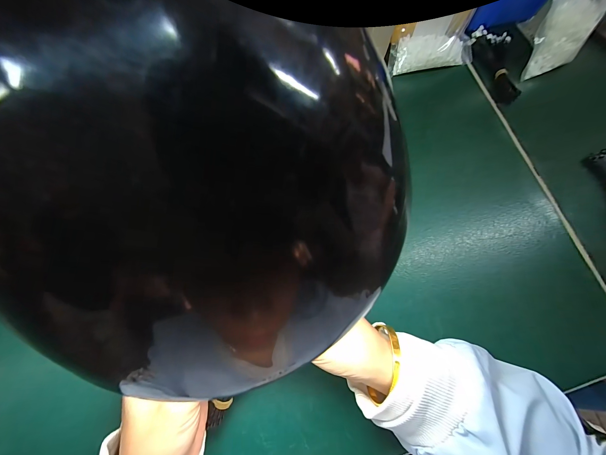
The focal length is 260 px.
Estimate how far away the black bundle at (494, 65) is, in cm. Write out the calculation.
Edge pixels: (485, 27), (498, 103)
Real size ≈ 11.2 cm
Size in the image = √((498 − 485)² + (103 − 27)²) = 77 px
Depth = focal length × real size / size in the image = 260 × 11.2 / 77 = 37.8 cm
